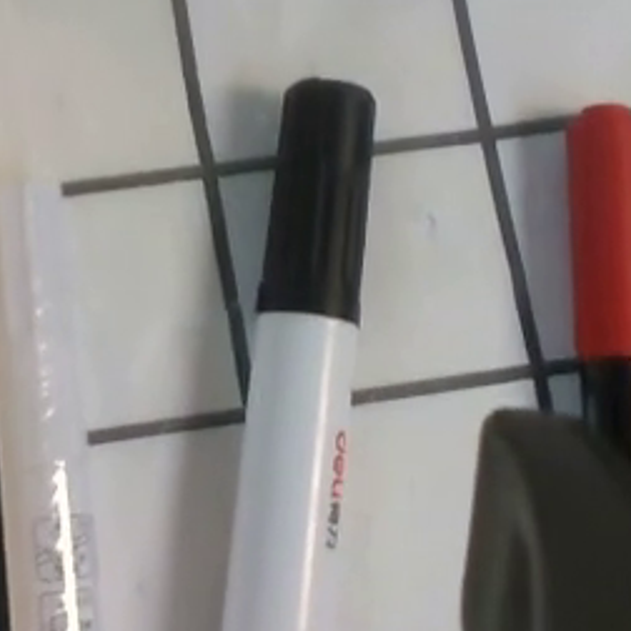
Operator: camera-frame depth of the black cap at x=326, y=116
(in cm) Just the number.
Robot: 23.6
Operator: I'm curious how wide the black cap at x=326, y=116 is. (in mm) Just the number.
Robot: 14
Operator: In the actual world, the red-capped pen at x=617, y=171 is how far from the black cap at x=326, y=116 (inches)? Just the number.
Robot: 1.9
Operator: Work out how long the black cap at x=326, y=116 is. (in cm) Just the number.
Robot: 3.7
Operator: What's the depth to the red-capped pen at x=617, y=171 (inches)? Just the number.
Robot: 9.6
